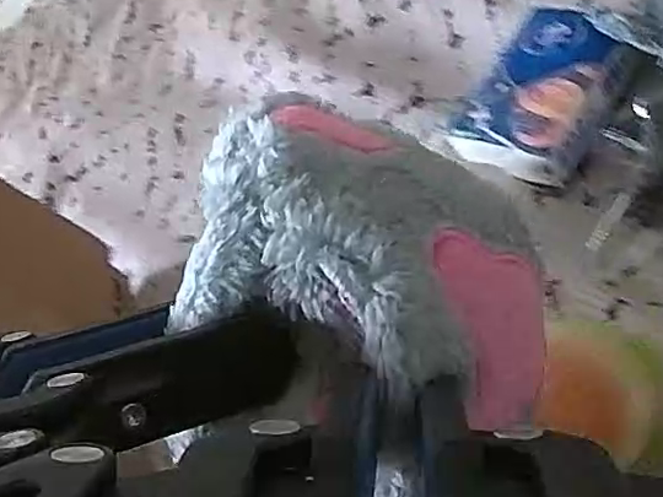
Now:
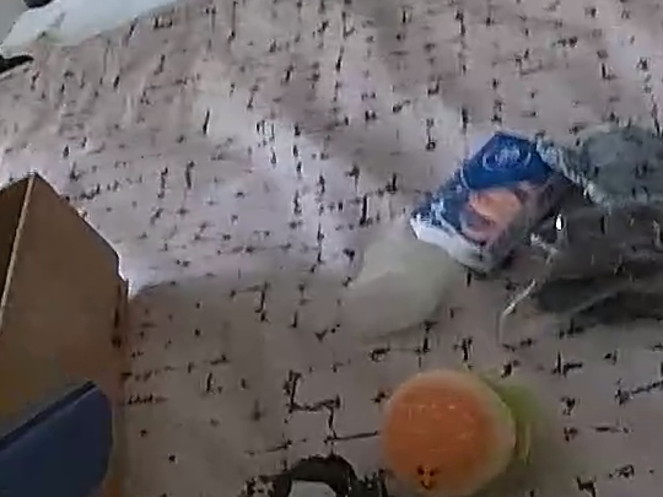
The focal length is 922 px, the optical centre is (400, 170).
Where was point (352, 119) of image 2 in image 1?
[355, 28]
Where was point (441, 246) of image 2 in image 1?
[493, 163]
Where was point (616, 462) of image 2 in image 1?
out of view
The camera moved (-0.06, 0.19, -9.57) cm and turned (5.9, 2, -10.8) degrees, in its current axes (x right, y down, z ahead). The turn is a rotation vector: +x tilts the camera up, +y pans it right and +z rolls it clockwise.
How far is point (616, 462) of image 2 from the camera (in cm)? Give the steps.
Match in image 1: out of view, so can't triangulate
Depth by eye ≈ 32.4 cm
